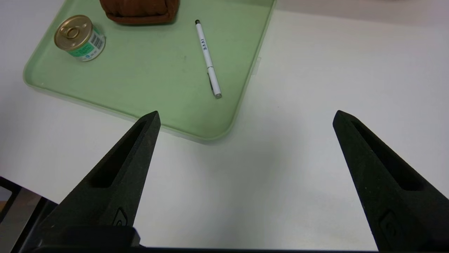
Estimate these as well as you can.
Q1. Quick check: width of the can? Measure in inches.
A1. approx. 3.0 inches

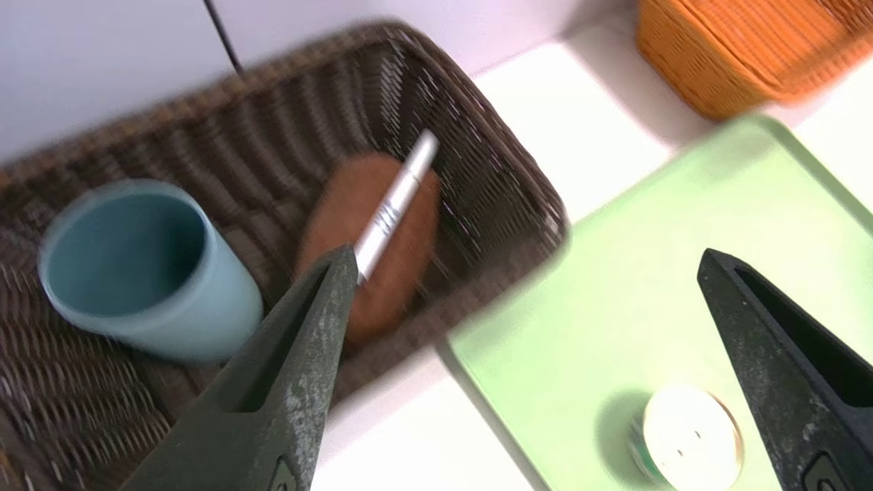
Q2. Quick check: width of the short round tin can? Measure in inches.
A2. approx. 2.8 inches

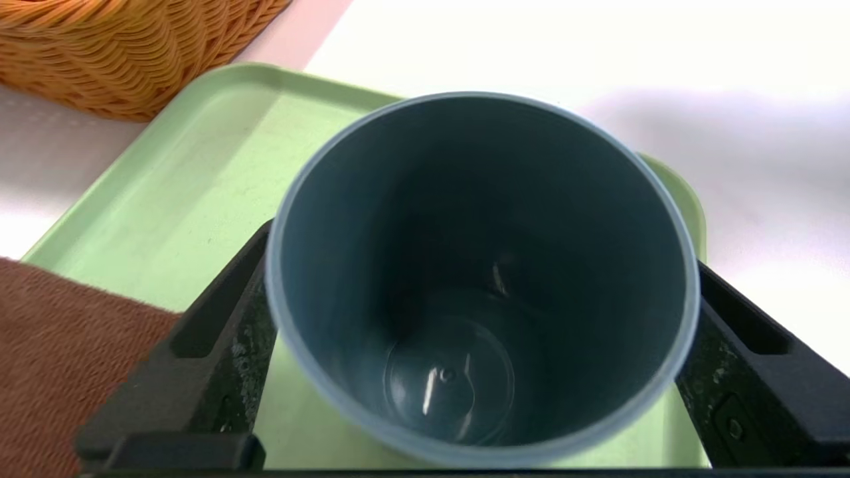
Q3. Quick check: width of the cup? Measure in inches.
A3. approx. 2.7 inches

